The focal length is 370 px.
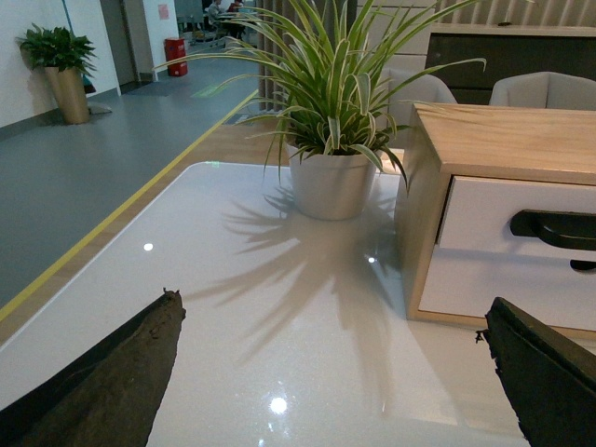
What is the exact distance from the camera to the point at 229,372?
398 millimetres

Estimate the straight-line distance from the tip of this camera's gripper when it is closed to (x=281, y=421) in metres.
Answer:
0.30

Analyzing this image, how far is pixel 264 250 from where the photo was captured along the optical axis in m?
0.59

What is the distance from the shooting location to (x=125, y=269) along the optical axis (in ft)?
1.81

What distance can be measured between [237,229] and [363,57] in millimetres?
342

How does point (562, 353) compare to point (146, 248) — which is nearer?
point (562, 353)

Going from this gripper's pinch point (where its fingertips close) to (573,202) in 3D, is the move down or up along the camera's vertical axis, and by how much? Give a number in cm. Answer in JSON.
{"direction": "up", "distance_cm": 4.6}

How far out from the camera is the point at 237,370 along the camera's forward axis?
15.82 inches

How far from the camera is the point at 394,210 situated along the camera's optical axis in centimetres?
71.2

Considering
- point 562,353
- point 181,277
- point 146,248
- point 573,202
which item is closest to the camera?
point 562,353

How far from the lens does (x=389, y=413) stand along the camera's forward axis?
0.36m

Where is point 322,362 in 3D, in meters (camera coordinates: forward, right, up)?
(0.412, 0.028, -0.148)

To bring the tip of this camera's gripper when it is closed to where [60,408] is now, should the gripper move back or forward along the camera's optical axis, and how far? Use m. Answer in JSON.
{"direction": "back", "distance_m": 0.041}

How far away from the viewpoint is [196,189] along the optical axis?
0.78 m

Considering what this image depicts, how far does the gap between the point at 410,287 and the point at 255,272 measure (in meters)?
0.22

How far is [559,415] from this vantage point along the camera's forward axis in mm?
75

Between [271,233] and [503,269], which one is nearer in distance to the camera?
[503,269]

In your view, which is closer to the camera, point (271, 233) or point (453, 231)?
point (453, 231)

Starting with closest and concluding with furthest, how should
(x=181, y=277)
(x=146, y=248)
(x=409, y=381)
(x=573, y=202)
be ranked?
1. (x=573, y=202)
2. (x=409, y=381)
3. (x=181, y=277)
4. (x=146, y=248)

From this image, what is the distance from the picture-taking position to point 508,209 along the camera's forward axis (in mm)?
355

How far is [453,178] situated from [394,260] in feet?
0.81

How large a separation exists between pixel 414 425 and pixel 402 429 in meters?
0.01

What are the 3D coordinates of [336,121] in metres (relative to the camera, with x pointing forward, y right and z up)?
(0.555, 0.058, 0.161)

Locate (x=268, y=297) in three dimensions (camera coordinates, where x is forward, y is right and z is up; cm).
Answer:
(50.2, -3.9, -9.2)

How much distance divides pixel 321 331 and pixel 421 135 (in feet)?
0.91

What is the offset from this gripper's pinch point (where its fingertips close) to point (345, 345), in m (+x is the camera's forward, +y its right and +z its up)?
(0.331, 0.047, -0.115)

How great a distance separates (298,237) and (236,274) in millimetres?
137
